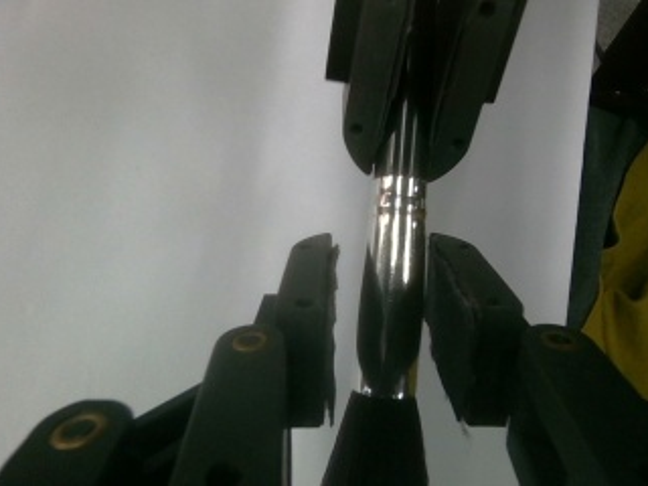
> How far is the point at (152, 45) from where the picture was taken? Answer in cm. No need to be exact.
19 centimeters
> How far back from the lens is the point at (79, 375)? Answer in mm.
157 millimeters
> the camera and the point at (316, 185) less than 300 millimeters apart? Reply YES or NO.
YES
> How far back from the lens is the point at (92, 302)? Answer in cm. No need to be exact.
16 centimeters
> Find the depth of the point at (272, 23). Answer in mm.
194 millimeters
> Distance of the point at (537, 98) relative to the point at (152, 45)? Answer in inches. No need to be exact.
7 inches
